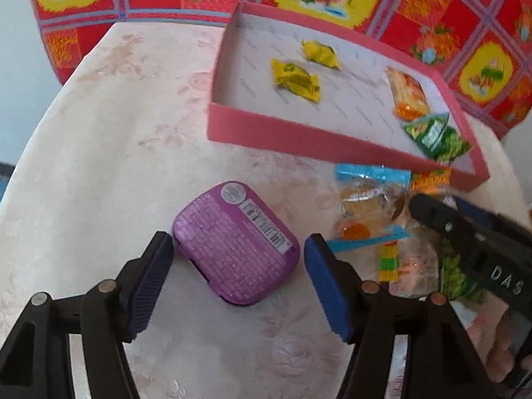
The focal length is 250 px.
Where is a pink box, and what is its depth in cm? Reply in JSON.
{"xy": [354, 126], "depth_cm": 18.9}
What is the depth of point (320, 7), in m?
0.215
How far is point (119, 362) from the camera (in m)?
0.043
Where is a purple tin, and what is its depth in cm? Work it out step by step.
Pixel: (234, 240)
Opposite edges: (198, 196), (274, 288)
Span in pixels = sqrt((274 - 198)^2 + (288 - 196)^2) = 119 px
True span ≈ 5.8 cm
Depth = focal length * true span / span in pixels = 250 * 5.8 / 119 = 12.2 cm
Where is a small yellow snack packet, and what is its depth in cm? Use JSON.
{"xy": [291, 76], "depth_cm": 18.1}
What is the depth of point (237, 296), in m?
0.101
